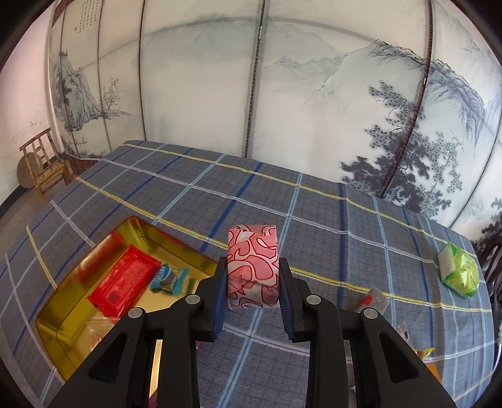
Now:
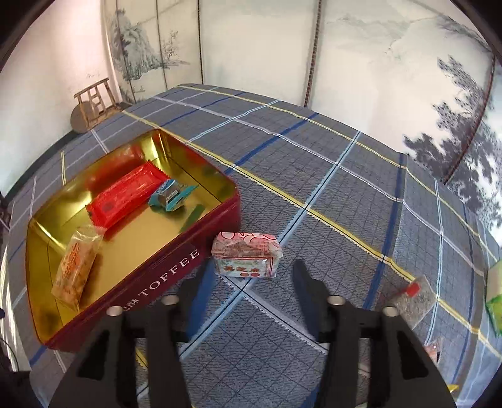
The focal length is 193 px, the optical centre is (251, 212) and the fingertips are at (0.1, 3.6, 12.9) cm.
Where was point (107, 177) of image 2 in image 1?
[97, 266]
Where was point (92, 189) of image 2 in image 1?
[85, 279]
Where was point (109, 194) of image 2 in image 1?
[108, 284]
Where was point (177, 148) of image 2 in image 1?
[152, 229]
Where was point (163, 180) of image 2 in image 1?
[156, 265]
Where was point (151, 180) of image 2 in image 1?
[144, 266]
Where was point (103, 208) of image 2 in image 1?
[110, 300]
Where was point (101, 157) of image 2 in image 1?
[87, 249]
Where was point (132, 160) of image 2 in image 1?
[116, 246]
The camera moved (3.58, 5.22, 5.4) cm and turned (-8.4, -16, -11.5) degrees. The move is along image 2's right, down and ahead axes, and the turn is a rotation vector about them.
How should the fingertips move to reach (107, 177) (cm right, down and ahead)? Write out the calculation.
Match in image 1: (97, 266)
Lens distortion: too large to triangulate
Estimated depth ≈ 20.8 cm
Right of the camera ≈ -19.8 cm
Down from the camera ≈ -4.8 cm
Offset = (right, down, depth) - fingertips = (-19.8, -4.8, 20.8) - (0.1, 3.6, 12.9) = (-19.9, -8.4, 7.9) cm
Between the fingers? no
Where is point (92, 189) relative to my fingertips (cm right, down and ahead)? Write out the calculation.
Match in image 1: (85, 279)
Lens distortion: too large to triangulate
Estimated depth ≈ 19.7 cm
Right of the camera ≈ -21.9 cm
Down from the camera ≈ -3.2 cm
Offset = (right, down, depth) - fingertips = (-21.9, -3.2, 19.7) - (0.1, 3.6, 12.9) = (-22.0, -6.8, 6.8) cm
Between the fingers? no
